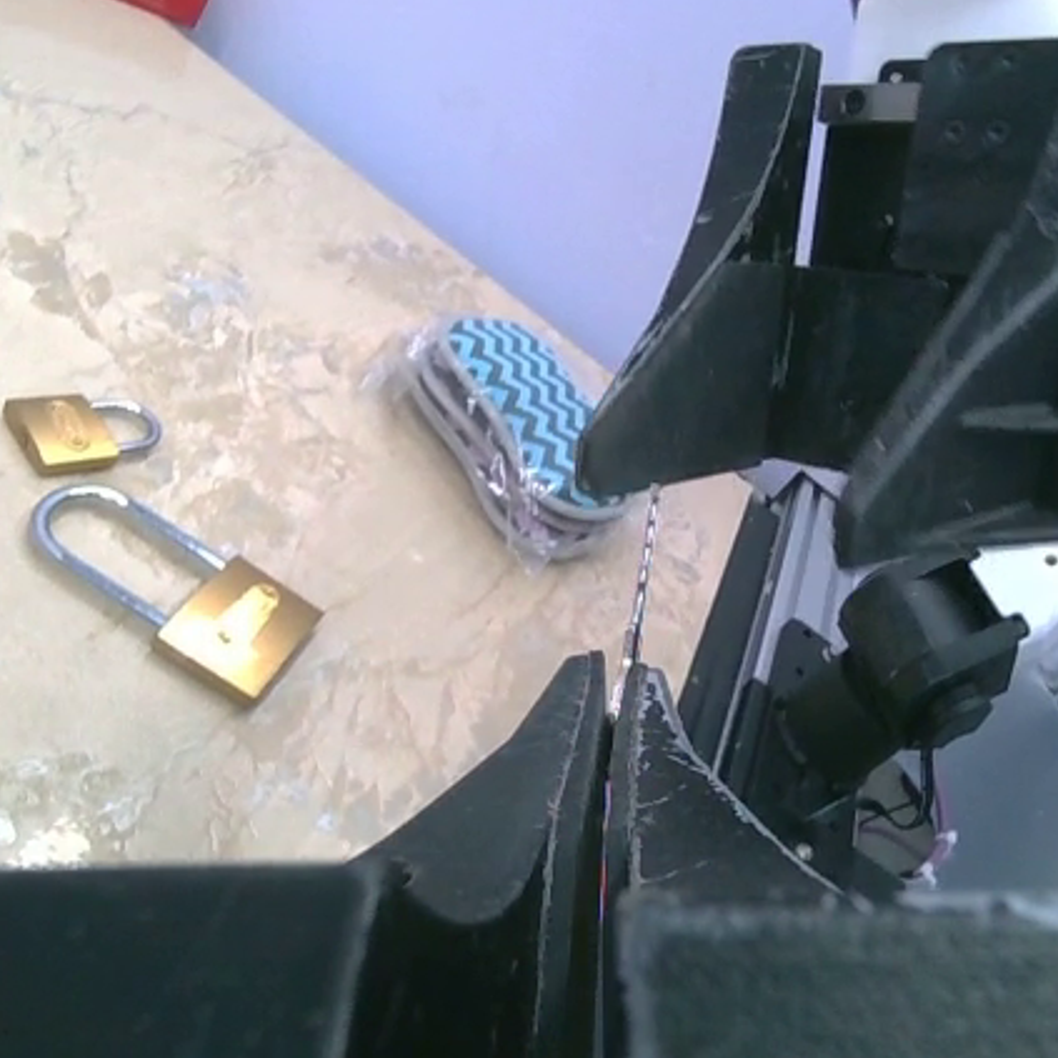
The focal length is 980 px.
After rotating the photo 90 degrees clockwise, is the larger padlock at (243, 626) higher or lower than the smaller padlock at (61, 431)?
Lower.
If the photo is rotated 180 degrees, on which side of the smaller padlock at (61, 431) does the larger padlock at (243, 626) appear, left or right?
Left.
